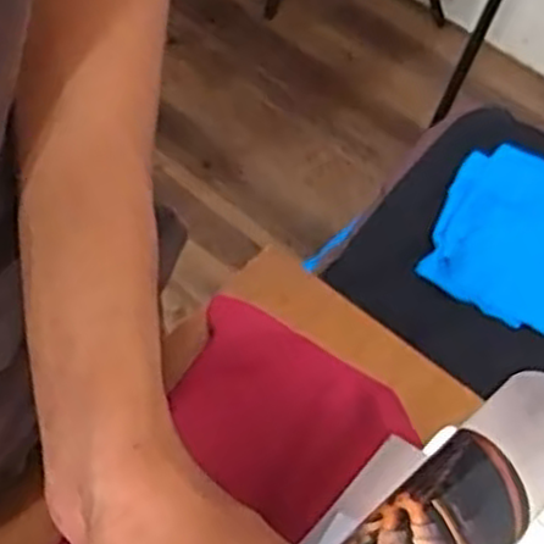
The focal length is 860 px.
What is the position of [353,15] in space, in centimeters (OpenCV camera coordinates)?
(19.9, -63.2, 219.8)

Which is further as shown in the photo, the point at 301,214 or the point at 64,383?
the point at 301,214

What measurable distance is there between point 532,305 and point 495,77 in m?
1.279

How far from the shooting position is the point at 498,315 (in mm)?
993

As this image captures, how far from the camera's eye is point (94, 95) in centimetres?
34.5

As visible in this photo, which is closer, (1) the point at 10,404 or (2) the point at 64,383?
(2) the point at 64,383

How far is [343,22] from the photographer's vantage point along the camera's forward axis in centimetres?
220.6

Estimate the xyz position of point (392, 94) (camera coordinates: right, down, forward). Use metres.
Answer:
(0.283, -0.418, 2.094)

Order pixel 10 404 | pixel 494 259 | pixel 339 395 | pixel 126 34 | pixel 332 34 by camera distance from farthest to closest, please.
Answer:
pixel 332 34, pixel 494 259, pixel 339 395, pixel 10 404, pixel 126 34

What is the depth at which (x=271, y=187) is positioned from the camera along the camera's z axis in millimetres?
1888

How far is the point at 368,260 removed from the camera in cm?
102.9

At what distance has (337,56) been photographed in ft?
7.027

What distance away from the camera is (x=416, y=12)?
219.6 centimetres

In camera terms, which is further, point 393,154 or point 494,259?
point 393,154

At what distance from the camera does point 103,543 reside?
284mm

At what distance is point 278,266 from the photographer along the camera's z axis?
764mm

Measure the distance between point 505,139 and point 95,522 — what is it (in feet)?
3.189

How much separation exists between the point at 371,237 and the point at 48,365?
2.505 feet

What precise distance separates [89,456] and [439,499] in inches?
4.84

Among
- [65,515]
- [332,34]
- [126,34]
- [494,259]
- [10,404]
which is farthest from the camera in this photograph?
[332,34]

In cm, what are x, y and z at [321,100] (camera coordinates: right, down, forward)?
(11.3, -39.5, 204.4)

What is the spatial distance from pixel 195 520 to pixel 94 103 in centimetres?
16.6

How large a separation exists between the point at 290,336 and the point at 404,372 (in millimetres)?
100
